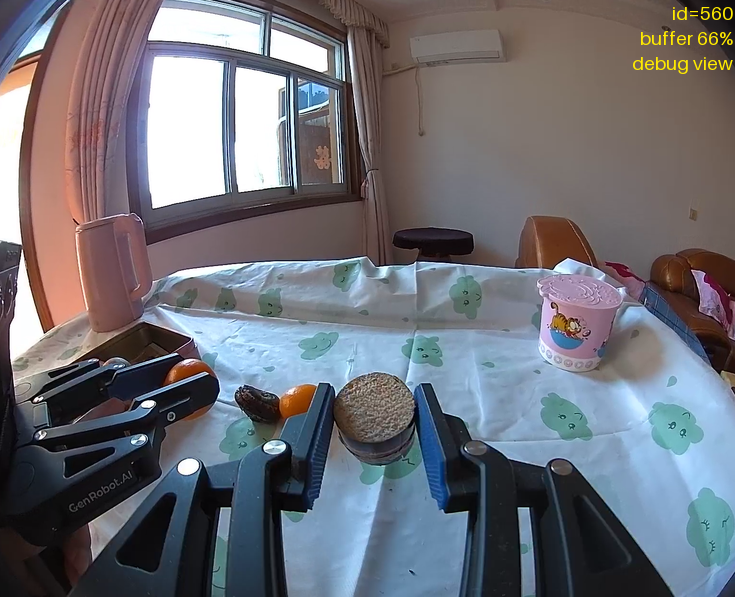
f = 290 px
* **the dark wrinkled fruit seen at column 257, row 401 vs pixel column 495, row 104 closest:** dark wrinkled fruit seen at column 257, row 401
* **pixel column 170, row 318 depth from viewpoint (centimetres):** 42
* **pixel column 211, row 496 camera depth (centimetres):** 6
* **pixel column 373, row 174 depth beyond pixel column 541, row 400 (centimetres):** 204
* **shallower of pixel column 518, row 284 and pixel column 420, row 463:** pixel column 420, row 463
